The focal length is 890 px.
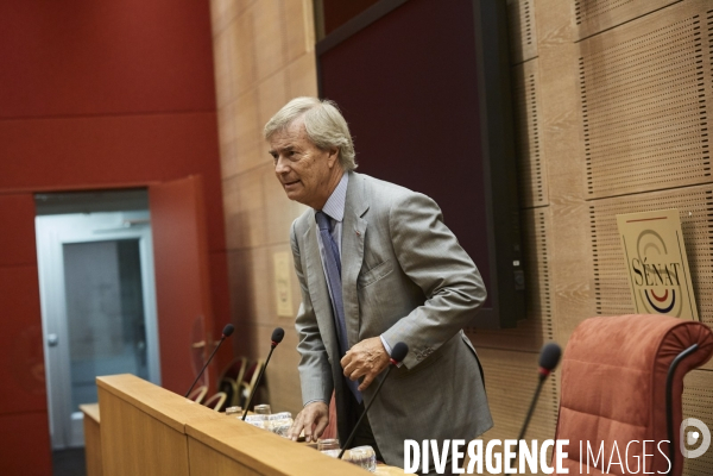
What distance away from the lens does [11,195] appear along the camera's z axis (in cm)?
650

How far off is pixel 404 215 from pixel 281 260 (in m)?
3.70

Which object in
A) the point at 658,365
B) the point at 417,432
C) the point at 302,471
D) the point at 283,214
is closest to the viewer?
the point at 302,471

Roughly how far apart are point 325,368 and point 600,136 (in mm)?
1186

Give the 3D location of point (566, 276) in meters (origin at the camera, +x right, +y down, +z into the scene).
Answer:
(0.72, 0.13, 3.06)

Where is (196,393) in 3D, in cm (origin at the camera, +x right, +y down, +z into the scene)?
(-111, 108, 615)

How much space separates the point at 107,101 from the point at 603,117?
4.76 metres

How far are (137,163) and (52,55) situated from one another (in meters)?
1.01

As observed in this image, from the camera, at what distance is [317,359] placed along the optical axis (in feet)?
8.04

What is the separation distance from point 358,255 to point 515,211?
3.68ft

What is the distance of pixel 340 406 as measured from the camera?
2.39 m

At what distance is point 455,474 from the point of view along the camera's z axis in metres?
2.13

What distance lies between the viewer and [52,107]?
261 inches

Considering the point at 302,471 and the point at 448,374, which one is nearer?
the point at 302,471

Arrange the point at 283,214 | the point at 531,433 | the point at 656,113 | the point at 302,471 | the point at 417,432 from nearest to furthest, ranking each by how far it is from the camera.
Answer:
1. the point at 302,471
2. the point at 417,432
3. the point at 656,113
4. the point at 531,433
5. the point at 283,214

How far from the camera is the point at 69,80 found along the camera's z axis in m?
6.68

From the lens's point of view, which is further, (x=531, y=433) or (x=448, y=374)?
(x=531, y=433)

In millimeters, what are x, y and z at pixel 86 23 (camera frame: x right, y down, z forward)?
(-2057, -1632, 6738)

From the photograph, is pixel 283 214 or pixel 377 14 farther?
pixel 283 214

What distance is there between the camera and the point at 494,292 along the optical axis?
3209mm

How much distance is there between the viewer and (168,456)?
2.22 m

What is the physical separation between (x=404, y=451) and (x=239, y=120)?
466 cm

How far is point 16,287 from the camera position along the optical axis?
6469 millimetres
